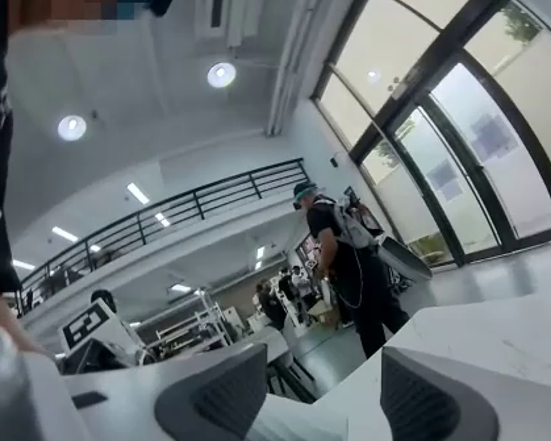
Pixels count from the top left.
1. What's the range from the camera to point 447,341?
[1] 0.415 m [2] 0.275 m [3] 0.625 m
[2] 0.275 m
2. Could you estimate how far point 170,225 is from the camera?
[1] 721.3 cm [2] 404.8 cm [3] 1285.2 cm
[2] 404.8 cm
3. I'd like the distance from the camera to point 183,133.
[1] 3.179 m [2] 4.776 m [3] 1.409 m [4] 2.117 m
[2] 4.776 m
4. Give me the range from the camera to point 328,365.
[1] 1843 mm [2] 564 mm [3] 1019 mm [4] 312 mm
[1] 1843 mm
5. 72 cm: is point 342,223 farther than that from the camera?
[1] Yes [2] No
[1] Yes
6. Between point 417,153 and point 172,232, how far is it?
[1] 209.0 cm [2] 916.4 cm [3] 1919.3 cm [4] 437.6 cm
[4] 437.6 cm
